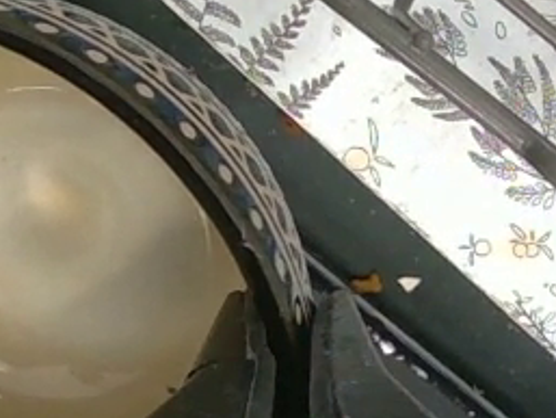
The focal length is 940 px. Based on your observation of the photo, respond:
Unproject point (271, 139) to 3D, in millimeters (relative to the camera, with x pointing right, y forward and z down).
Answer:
(-2, 294, -22)

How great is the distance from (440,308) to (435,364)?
0.022m

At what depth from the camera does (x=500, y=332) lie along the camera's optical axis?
0.322 m

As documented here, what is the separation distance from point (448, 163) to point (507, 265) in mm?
42

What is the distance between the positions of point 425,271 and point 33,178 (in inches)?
6.52

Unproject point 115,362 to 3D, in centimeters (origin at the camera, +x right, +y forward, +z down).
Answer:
(-3.2, 18.7, 3.0)

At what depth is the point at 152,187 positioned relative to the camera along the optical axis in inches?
6.91

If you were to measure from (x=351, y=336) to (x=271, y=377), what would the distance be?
16 mm

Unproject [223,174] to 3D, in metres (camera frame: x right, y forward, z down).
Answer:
(-0.007, 0.123, -0.005)

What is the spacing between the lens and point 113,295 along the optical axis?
18.5cm

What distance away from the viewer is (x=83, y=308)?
187 mm

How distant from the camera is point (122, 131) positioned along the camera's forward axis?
6.77 inches

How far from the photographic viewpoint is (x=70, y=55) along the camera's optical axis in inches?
4.80

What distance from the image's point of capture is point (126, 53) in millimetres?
132

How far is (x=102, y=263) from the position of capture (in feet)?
0.605

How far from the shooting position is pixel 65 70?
0.121m
